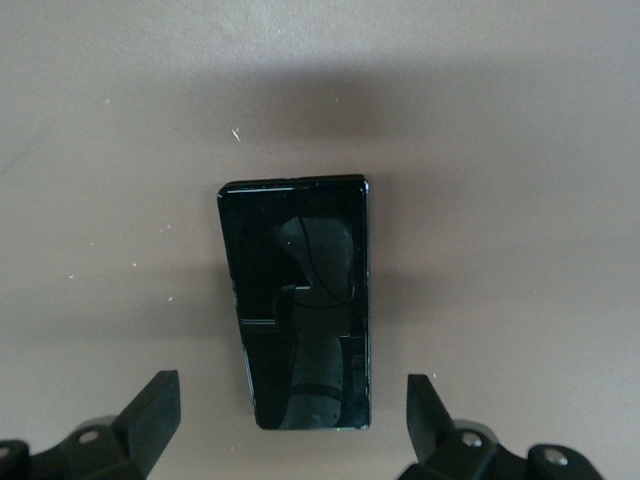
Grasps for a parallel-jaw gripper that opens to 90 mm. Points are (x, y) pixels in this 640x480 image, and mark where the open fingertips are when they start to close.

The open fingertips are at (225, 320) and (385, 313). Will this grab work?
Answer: Yes

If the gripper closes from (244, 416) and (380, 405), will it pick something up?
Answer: No

